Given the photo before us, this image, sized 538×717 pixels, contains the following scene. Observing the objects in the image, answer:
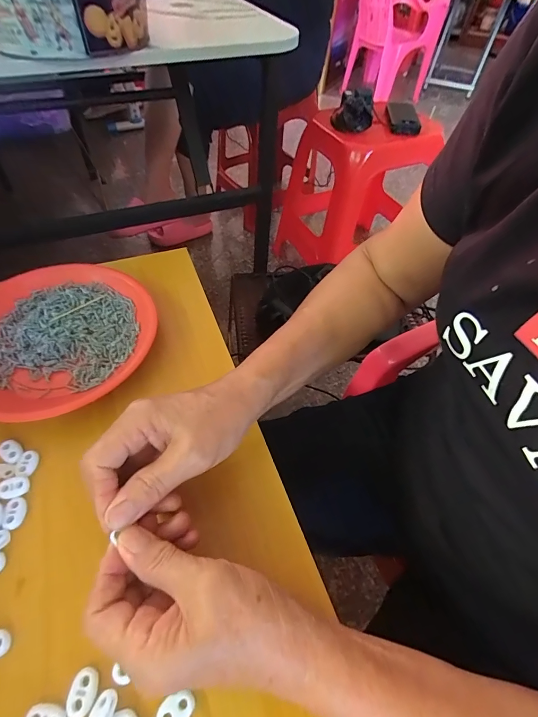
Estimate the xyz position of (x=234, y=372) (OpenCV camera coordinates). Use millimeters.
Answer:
(-28, 10, 282)

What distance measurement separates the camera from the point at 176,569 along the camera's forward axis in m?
0.207

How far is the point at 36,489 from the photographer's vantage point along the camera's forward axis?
28.6 cm

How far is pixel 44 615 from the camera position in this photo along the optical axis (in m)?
0.240

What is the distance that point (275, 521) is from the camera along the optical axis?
0.290 meters

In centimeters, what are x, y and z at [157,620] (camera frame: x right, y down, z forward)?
(-6.0, 14.0, 19.5)

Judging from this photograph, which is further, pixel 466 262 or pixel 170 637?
pixel 466 262

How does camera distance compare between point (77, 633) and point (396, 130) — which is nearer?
point (77, 633)

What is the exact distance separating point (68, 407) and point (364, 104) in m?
0.967

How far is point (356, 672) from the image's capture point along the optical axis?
0.195 metres

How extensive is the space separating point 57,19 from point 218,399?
0.451 metres

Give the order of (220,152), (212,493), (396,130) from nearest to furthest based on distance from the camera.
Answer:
(212,493) → (396,130) → (220,152)

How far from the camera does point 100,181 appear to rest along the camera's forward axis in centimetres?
152.7

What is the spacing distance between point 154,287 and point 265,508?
11.21 inches

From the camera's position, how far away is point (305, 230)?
1.281m

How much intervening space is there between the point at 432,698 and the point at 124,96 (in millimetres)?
798

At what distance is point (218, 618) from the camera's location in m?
0.191

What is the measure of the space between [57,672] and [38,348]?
10.27 inches

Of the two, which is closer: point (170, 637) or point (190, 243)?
point (170, 637)

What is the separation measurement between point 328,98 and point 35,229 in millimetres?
2205

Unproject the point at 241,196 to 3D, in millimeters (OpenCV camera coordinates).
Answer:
(-54, -305, 672)

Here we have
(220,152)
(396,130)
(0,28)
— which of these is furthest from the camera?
(220,152)

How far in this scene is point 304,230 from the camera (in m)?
1.282
